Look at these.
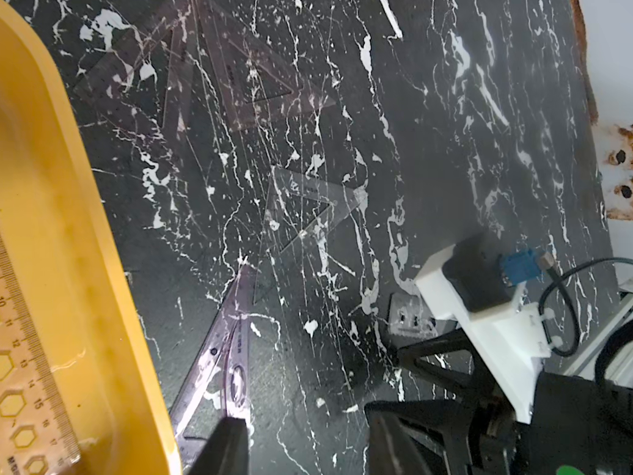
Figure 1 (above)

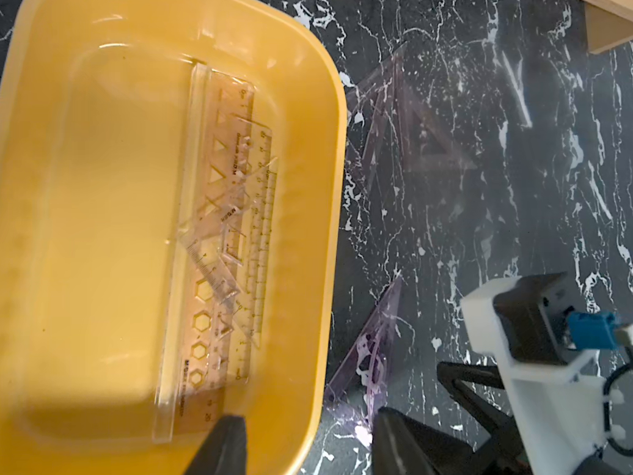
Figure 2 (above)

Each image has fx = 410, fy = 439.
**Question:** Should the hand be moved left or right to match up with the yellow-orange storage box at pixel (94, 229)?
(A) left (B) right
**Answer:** (A)

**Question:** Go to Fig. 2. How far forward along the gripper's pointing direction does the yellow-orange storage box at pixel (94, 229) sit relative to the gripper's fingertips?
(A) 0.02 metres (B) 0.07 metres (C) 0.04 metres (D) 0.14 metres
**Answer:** (D)

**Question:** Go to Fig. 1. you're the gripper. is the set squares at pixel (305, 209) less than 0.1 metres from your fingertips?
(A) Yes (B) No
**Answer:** (B)

